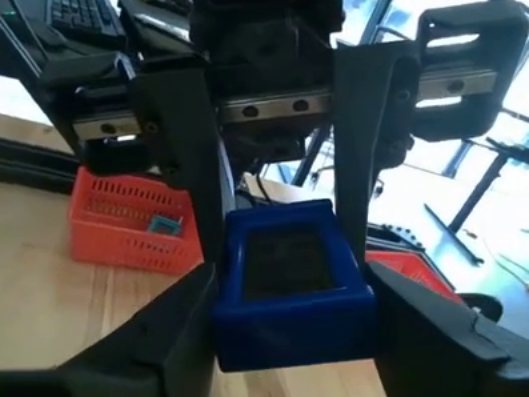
Operator: How far should you strafe to line up with the blue block located at [281, 325] in millimetres? Positive means right.
Robot: -5
